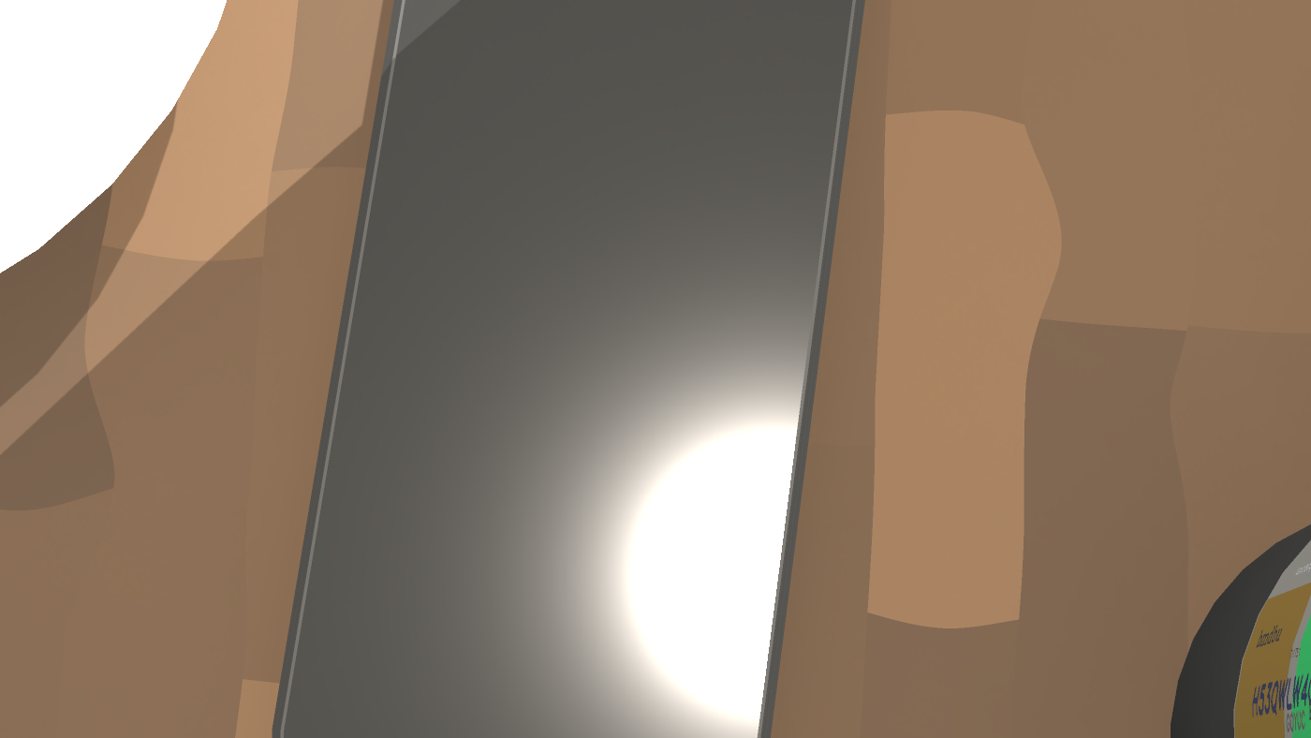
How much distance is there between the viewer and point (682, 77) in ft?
1.23

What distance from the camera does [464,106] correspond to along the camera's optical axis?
37.3 cm

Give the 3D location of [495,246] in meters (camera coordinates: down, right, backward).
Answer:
(-0.019, -0.024, -0.369)

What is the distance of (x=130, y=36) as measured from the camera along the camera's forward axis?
0.37m

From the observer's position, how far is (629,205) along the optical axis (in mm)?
370

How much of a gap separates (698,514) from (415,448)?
4.3 cm

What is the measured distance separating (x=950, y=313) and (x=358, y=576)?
9.9cm

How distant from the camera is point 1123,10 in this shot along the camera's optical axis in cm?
38.6

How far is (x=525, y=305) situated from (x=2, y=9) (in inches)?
3.76

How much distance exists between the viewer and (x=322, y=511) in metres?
0.36

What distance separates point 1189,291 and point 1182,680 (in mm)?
60

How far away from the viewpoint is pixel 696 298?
0.37m

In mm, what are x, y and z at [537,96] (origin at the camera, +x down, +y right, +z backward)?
(-42, -18, -374)

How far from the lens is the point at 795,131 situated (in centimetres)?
37.3

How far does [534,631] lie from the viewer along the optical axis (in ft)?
1.18

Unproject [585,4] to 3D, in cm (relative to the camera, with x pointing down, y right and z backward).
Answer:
(-5.6, -1.1, -37.7)

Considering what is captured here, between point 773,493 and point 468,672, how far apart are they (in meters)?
0.05

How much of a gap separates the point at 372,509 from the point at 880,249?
0.289ft
